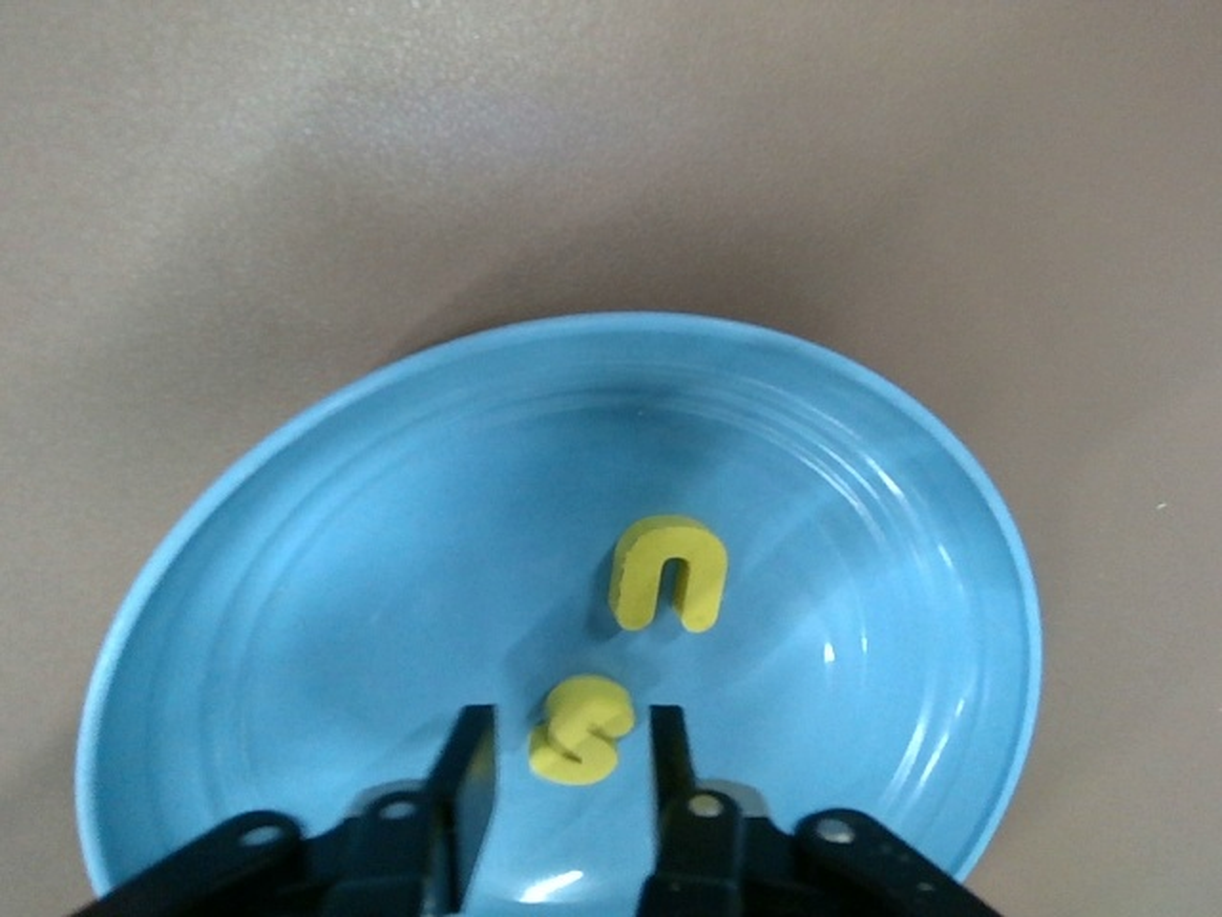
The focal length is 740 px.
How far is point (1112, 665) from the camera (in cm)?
20.8
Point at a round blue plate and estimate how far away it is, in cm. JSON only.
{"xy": [344, 554], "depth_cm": 14.8}
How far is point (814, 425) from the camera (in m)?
0.153
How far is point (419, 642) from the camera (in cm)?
15.8
